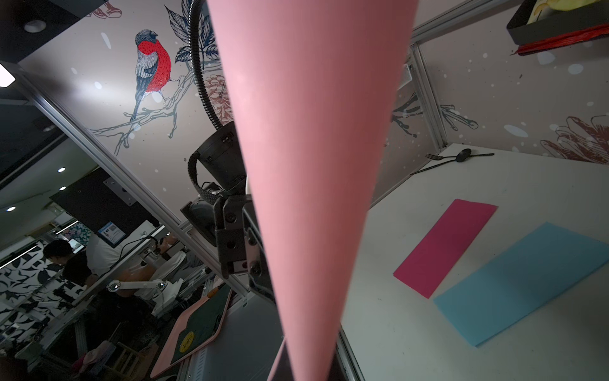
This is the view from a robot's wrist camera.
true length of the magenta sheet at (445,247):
29.9 cm
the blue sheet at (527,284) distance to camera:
41.0 cm
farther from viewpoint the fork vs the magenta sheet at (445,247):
the fork
